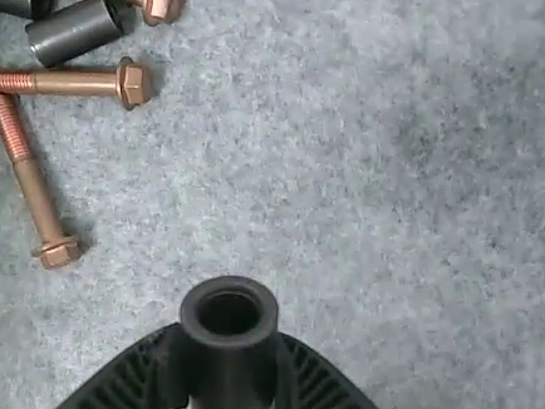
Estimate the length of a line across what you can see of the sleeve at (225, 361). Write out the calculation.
True size ≈ 2.0 cm
Edges: (182, 366), (278, 357)
Size in the image = √((278 - 182)² + (366 - 357)²) = 96 px
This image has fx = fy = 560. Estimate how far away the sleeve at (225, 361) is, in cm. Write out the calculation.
Depth = focal length × true size / size in the image = 560 × 2.0 / 96 = 11.7 cm
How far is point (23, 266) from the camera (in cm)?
24.7
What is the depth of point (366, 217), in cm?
23.5
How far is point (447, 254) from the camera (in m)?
0.235
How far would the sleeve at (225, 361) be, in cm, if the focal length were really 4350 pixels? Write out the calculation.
Depth = focal length × true size / size in the image = 4350 × 2.0 / 96 = 90.6 cm
